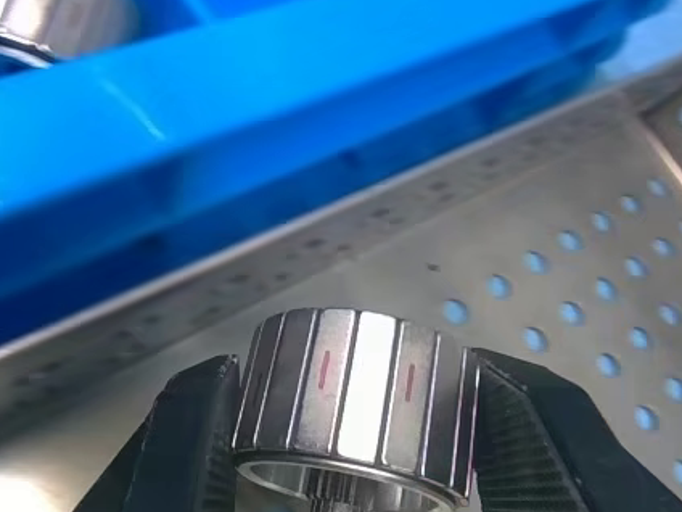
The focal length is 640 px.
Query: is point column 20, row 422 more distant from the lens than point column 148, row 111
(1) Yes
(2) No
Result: 1
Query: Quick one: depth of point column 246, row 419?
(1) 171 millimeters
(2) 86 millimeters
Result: 2
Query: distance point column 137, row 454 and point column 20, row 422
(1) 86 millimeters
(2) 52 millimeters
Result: 2
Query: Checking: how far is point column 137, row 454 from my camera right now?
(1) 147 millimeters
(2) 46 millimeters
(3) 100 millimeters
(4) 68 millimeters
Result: 4
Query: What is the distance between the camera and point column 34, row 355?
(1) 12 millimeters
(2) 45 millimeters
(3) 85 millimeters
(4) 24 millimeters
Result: 3
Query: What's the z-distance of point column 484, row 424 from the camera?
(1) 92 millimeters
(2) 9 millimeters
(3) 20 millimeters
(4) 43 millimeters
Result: 1
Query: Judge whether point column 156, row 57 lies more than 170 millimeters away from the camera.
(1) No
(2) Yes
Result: 1
